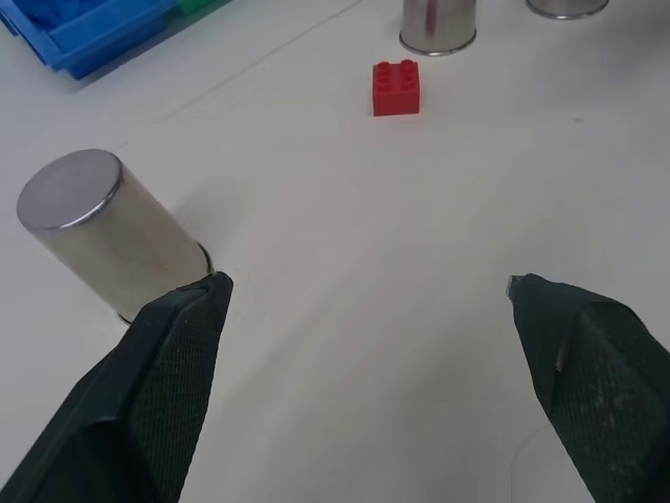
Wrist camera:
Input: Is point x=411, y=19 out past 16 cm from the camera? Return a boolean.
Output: True
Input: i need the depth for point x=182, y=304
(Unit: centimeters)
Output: 7.7 cm.
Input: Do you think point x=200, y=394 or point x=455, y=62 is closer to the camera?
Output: Point x=200, y=394.
